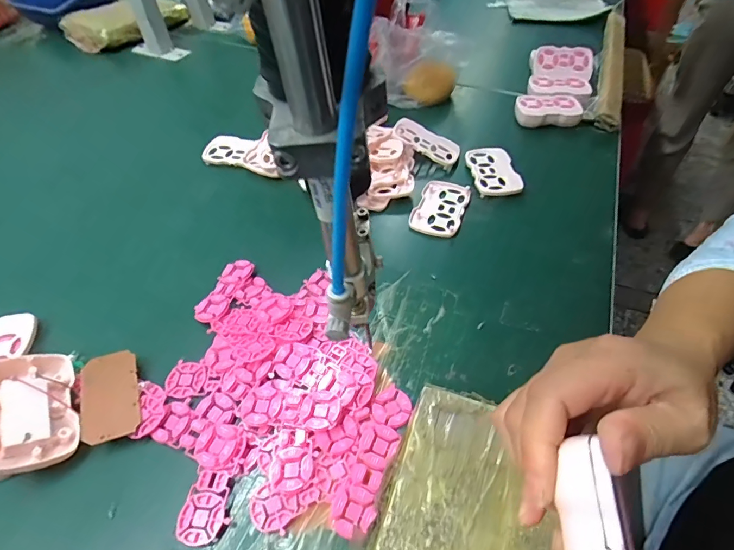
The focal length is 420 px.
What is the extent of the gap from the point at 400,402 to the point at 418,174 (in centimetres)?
34.1

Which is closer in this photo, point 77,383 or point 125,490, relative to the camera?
point 125,490

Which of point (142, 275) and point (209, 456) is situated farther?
point (142, 275)

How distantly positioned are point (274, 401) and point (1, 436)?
0.181 meters

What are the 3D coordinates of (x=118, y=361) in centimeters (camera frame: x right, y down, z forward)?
(-20.0, 7.1, 35.1)

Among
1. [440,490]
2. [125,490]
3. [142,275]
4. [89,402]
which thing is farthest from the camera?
[142,275]

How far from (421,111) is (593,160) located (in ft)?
0.814

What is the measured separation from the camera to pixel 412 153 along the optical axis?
526 millimetres

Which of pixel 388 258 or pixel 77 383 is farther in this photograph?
pixel 388 258

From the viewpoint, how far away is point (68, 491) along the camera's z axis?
0.300 m

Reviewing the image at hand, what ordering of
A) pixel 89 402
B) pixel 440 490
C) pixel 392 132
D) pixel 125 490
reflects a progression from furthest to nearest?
pixel 392 132
pixel 89 402
pixel 125 490
pixel 440 490

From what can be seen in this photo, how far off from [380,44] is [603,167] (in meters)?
0.337

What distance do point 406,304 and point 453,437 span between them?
0.465ft

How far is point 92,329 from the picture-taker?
391 mm

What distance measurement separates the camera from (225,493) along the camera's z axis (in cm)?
28.8

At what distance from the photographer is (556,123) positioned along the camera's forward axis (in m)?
0.582

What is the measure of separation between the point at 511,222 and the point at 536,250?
0.052 metres

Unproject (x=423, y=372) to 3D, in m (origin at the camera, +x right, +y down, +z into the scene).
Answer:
(0.049, 0.082, 0.347)

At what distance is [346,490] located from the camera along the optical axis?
28.3 centimetres

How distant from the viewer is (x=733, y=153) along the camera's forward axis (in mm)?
1284

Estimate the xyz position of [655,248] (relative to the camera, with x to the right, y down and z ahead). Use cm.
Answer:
(108.0, -9.8, 149.9)

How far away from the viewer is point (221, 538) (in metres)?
0.275

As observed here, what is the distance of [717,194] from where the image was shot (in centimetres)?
134.0
